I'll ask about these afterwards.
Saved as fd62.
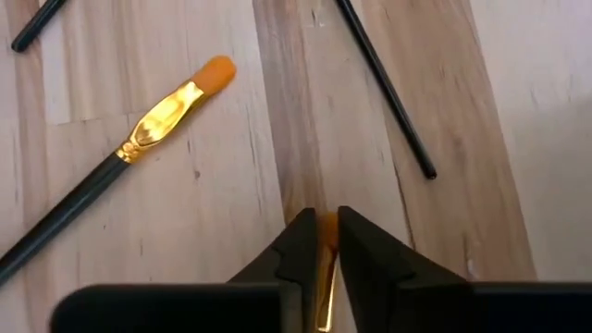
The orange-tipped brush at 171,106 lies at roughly 105 millimetres from the camera.
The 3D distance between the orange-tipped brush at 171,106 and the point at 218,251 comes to 53 millimetres.
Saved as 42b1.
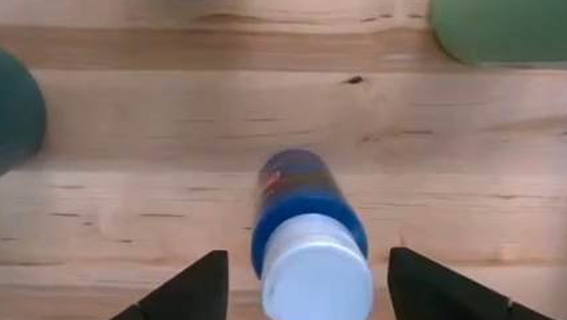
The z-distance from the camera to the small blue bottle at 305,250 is 95 millimetres.
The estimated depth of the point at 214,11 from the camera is 181 millimetres.
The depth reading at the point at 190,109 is 188 millimetres.
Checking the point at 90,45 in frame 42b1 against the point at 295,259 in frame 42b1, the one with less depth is the point at 295,259 in frame 42b1.
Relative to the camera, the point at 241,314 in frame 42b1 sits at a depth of 210 millimetres.
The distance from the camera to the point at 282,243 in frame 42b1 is 101 millimetres.
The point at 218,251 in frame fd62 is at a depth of 103 millimetres.
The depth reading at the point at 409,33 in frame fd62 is 108 millimetres.
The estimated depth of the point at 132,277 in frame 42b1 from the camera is 203 millimetres.
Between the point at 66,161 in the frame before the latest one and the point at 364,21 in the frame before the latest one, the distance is 118 millimetres.
